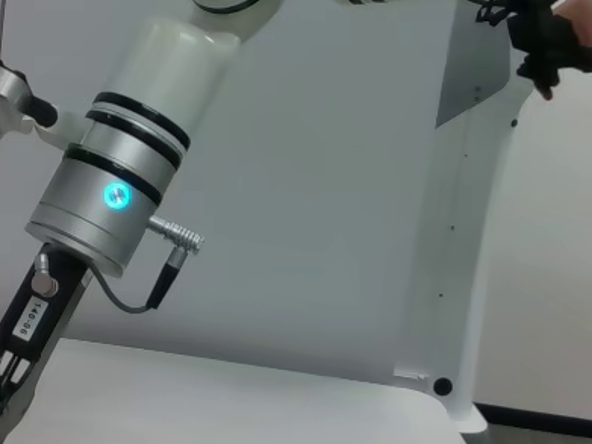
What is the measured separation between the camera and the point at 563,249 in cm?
269.3

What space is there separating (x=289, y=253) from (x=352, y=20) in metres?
0.21

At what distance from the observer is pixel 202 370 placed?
793mm

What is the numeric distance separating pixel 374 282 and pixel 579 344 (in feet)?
6.83

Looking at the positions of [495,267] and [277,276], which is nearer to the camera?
[277,276]

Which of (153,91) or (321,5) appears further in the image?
(321,5)

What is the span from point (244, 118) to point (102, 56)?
13.7 cm

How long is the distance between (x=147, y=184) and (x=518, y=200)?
7.522ft

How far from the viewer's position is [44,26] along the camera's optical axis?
78.2 centimetres

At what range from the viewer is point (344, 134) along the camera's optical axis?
817 millimetres

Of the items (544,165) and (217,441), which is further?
(544,165)

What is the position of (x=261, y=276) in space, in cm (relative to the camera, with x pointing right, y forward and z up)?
(-3.2, 83.8, -4.9)

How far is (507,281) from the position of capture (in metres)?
2.70

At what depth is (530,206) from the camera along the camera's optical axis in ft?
8.72

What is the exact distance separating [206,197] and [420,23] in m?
0.24

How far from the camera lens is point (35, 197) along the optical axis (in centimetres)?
81.3

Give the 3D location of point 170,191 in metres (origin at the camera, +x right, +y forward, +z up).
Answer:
(-0.112, 0.818, 0.027)

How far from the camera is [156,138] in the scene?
1.537 feet

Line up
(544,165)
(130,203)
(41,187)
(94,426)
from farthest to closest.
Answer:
(544,165) > (41,187) > (94,426) > (130,203)

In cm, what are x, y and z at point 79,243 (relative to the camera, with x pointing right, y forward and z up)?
(-10.5, 44.4, -1.1)

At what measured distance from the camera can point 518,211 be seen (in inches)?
104.61

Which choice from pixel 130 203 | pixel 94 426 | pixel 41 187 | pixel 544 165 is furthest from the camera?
pixel 544 165

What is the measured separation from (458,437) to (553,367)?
7.037 ft
